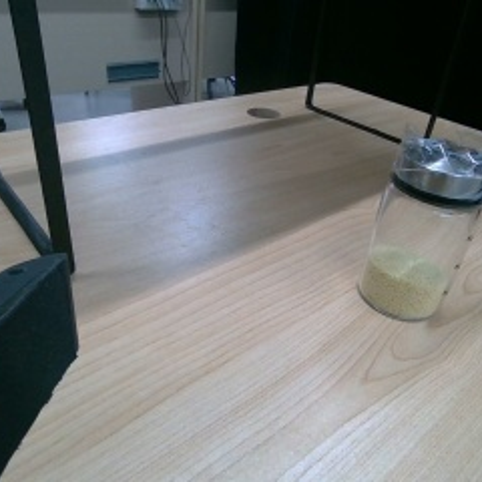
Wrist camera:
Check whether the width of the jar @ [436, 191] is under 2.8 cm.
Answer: No
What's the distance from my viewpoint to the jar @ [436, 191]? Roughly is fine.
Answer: About 28 cm
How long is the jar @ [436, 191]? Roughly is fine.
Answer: About 13 cm
